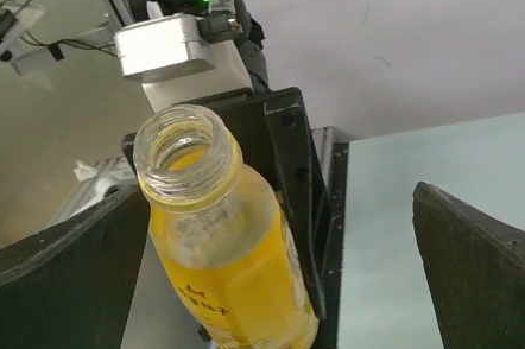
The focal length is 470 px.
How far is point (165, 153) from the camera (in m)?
0.14
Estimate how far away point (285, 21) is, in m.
0.81
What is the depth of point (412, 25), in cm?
77.3
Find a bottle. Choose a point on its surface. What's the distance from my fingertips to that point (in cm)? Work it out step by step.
Where the fingertips would meet: pixel (280, 191), depth: about 14.9 cm
Bottle: pixel (220, 233), depth: about 15.4 cm
Ahead = object depth - fingertip depth = 15.4 - 14.9 = 0.5 cm
Right of the fingertips: about -2.0 cm
Down from the fingertips: about 1.5 cm
Distance = sqrt(ahead^2 + right^2 + down^2) = sqrt(0.5^2 + (-2.0)^2 + 1.5^2) = 2.5 cm
